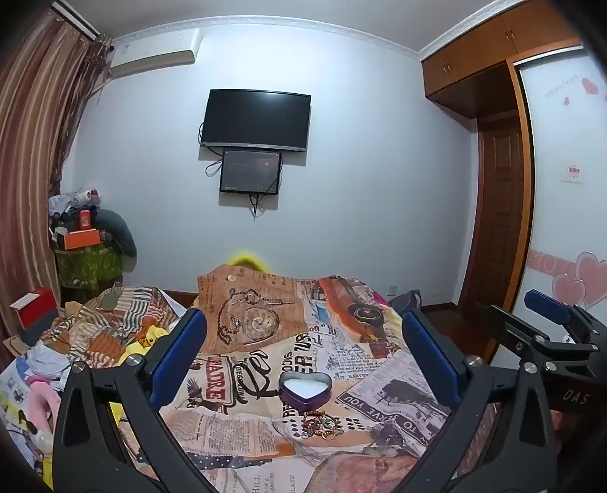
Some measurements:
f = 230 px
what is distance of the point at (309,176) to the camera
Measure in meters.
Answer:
about 1.598 m
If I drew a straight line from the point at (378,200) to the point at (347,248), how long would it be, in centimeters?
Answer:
about 44.7 cm
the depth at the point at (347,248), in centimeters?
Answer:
about 174.8 cm
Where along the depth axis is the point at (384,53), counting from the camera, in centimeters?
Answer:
about 145.3 cm
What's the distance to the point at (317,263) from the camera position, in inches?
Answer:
about 68.3 in
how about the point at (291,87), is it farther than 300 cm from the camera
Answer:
nope
